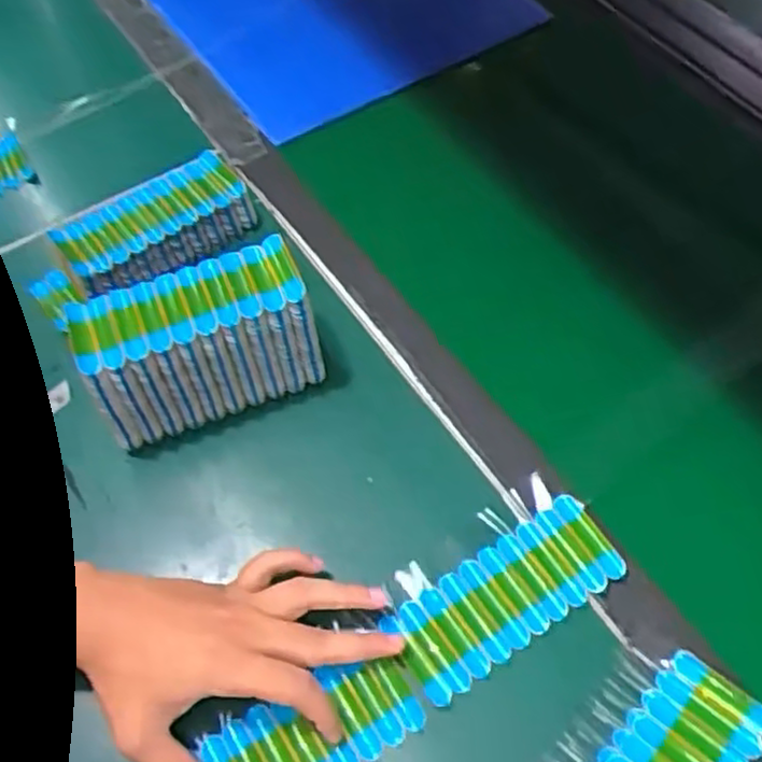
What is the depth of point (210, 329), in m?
0.514
